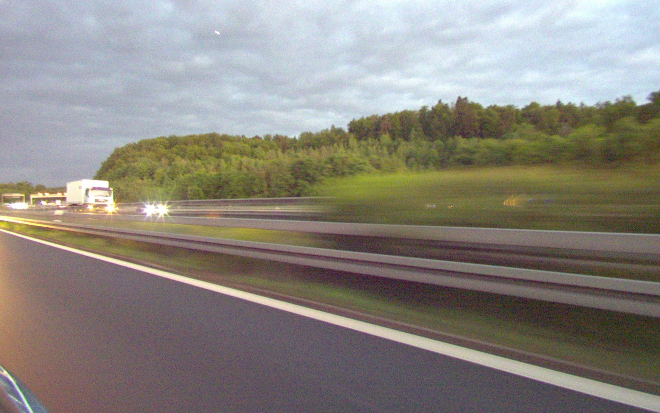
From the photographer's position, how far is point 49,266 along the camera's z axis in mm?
9684

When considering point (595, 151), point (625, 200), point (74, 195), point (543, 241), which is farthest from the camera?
point (595, 151)

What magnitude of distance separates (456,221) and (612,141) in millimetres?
66176

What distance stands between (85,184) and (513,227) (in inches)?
1987

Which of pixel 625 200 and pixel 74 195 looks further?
pixel 74 195

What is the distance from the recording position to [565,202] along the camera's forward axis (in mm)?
5128

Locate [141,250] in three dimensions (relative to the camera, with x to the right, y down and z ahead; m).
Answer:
(-5.84, 1.33, 11.85)

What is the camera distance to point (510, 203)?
509 centimetres

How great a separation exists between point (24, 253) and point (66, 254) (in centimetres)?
199

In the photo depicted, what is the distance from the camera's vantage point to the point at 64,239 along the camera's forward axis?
16.2 m

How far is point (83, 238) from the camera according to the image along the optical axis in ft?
52.4

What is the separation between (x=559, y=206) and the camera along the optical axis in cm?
497

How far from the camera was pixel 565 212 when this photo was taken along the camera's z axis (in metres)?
5.23

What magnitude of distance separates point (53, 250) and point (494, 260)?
543 inches

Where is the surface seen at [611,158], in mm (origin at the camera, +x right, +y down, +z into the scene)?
(40735, -6795, 56211)

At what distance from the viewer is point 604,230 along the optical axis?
4160mm

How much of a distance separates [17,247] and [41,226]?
7005mm

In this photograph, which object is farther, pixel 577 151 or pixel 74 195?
pixel 577 151

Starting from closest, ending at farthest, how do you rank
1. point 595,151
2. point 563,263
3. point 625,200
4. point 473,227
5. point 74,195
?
point 473,227
point 625,200
point 563,263
point 74,195
point 595,151

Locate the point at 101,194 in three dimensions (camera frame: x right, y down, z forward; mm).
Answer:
(-26909, -1389, 44834)

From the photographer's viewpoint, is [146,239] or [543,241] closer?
[543,241]

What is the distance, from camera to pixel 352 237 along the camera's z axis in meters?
6.67

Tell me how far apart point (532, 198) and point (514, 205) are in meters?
0.25
